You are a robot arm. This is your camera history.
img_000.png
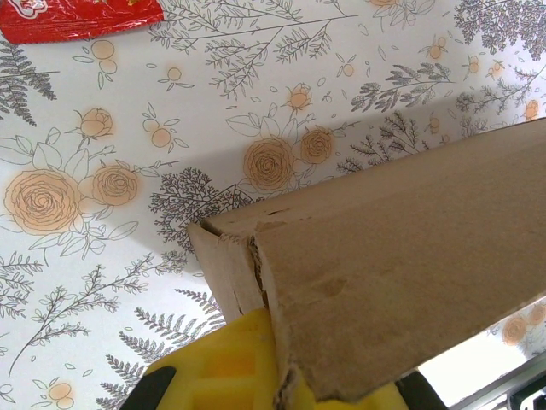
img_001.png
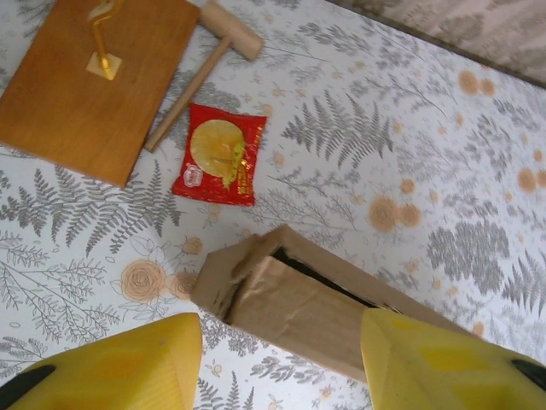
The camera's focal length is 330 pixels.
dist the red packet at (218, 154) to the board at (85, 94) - 5.3 inches
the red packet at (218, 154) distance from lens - 13.6 inches
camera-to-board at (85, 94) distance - 12.2 inches
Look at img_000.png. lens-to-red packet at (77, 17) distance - 7.3 inches
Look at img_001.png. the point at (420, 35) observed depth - 19.4 inches
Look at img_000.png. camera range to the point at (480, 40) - 11.9 inches
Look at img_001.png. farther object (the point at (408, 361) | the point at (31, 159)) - the point at (31, 159)
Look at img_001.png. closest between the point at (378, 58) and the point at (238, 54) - the point at (238, 54)
